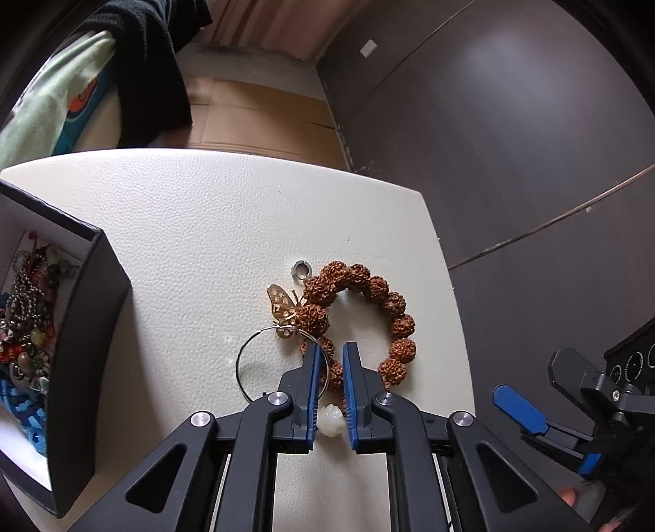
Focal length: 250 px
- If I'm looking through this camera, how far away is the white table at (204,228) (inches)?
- Roughly 5.2 in.
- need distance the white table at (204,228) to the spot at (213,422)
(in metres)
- The distance is about 0.109 m.
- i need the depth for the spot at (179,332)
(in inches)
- Approximately 4.4 in.
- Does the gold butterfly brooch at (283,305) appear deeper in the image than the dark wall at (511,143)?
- no
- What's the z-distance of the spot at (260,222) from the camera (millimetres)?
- It's roughly 153 mm from the lens.
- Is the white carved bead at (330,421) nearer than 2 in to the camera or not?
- no
